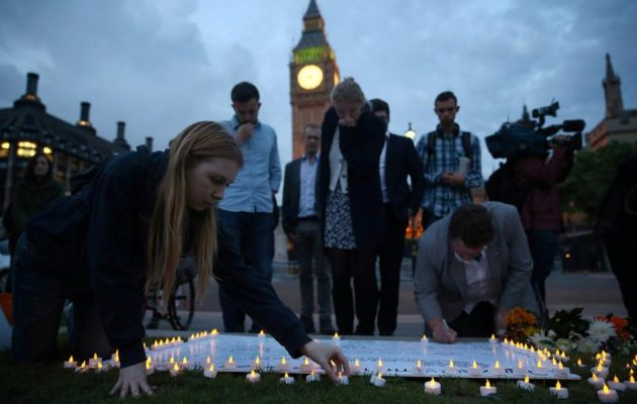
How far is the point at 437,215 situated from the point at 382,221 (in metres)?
0.80

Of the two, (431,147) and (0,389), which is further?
(431,147)

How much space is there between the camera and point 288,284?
1551 cm

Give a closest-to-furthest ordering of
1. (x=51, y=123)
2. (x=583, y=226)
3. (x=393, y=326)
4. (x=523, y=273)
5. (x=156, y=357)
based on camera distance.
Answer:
1. (x=156, y=357)
2. (x=523, y=273)
3. (x=393, y=326)
4. (x=583, y=226)
5. (x=51, y=123)

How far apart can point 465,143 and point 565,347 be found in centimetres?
235

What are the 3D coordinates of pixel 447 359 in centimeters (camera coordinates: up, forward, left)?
(-84, 252, -69)

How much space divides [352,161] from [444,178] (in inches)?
37.8

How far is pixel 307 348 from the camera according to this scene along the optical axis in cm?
200

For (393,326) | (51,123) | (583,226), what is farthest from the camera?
(51,123)

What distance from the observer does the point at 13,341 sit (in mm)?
2674

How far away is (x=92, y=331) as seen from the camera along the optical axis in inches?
113

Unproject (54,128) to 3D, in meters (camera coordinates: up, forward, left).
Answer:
(10.04, 64.50, 36.21)

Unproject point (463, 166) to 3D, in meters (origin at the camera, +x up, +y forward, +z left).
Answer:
(0.34, 4.45, -1.37)

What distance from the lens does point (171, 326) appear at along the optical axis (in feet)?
18.6

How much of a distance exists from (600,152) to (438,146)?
127 ft

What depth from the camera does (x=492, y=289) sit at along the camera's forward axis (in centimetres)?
347

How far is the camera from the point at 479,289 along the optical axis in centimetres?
346

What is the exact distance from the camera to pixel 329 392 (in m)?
1.88

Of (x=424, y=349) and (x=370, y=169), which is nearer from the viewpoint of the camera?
(x=424, y=349)

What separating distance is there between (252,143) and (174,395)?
2.95 meters

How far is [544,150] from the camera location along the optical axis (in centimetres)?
442

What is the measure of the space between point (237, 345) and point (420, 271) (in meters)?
1.39

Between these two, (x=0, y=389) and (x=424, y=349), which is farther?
(x=424, y=349)
